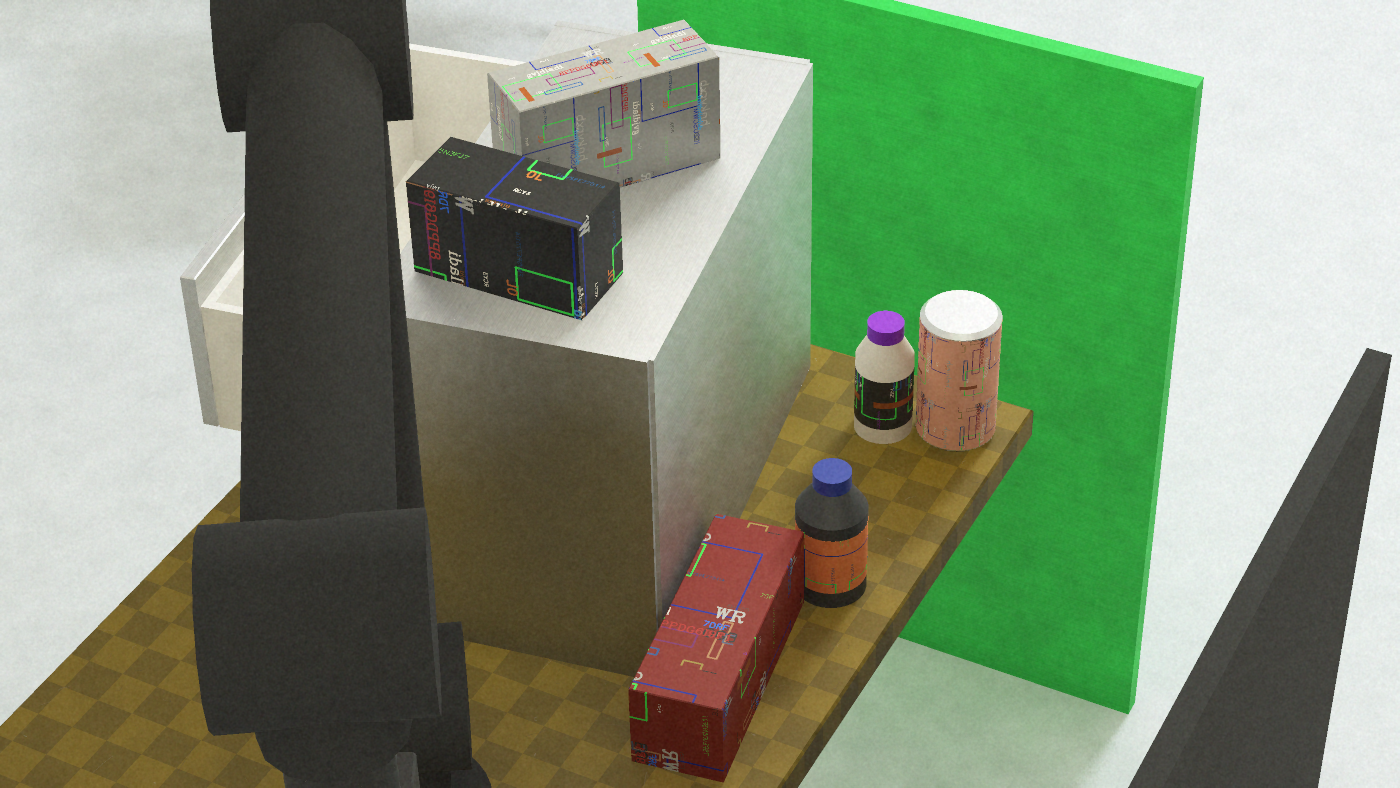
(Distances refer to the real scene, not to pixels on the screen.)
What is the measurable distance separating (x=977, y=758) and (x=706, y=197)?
1.06 metres

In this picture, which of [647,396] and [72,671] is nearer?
[647,396]

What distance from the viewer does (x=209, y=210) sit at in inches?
148.91

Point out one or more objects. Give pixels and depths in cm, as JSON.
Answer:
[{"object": "box", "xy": [516, 227], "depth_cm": 196.7}]

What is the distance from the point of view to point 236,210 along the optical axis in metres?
2.12

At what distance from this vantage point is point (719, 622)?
2085 mm

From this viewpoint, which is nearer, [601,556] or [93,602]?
[601,556]

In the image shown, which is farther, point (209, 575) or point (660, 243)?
point (660, 243)

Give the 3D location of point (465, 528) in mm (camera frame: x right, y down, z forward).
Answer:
(-173, 99, 2107)

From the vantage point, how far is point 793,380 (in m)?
2.38

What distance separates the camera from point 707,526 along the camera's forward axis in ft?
7.18

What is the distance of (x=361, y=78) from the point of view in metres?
1.61

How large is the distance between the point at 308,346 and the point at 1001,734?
168.9cm

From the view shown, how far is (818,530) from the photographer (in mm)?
2157

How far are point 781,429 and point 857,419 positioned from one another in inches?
2.54

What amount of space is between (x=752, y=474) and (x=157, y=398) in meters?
1.37

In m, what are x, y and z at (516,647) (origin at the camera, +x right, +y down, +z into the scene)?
(-0.139, 0.192, 2.169)

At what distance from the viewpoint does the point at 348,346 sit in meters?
1.45
